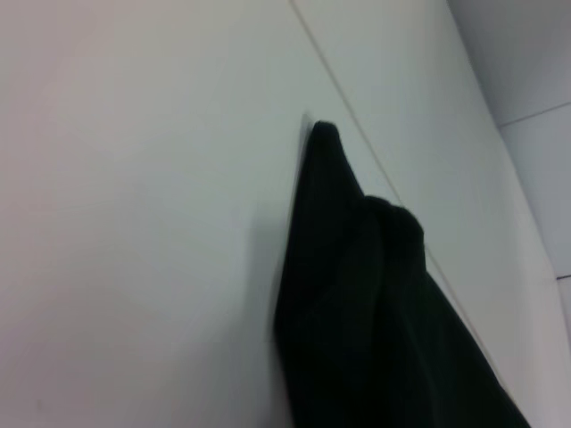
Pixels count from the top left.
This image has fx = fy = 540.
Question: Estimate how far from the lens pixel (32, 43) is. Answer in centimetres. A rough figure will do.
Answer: 15 cm

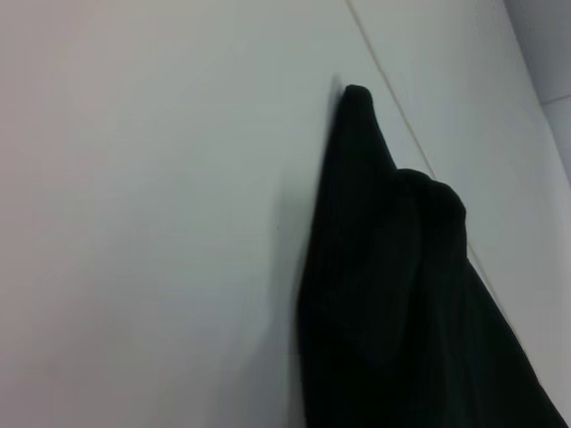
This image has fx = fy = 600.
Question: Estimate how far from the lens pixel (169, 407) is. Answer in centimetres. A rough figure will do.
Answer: 15 cm

